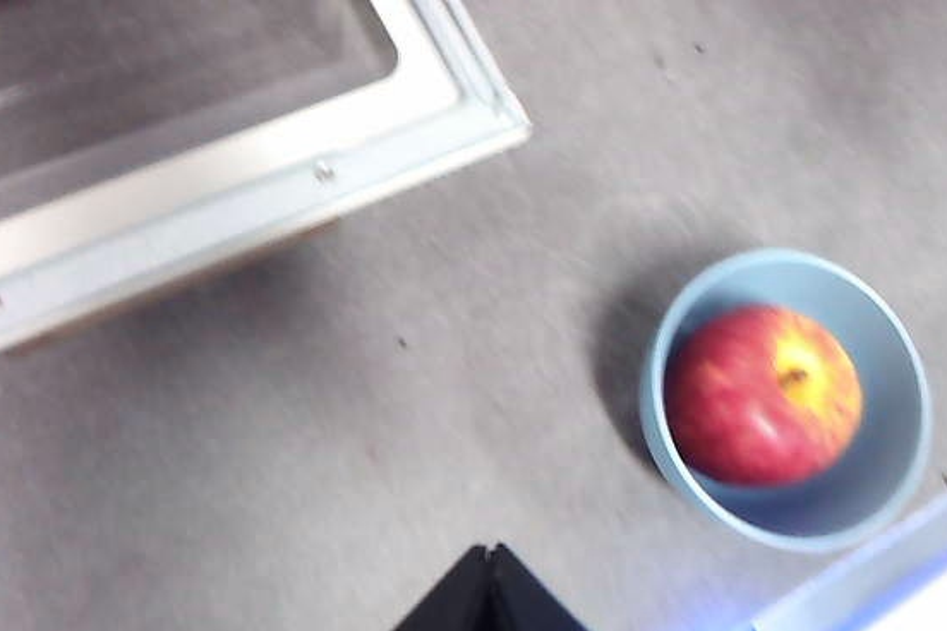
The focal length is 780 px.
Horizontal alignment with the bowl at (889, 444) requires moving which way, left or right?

right

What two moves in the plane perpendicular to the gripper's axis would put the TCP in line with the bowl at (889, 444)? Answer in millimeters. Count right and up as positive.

165, -54

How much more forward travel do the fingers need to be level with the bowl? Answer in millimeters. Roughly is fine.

182

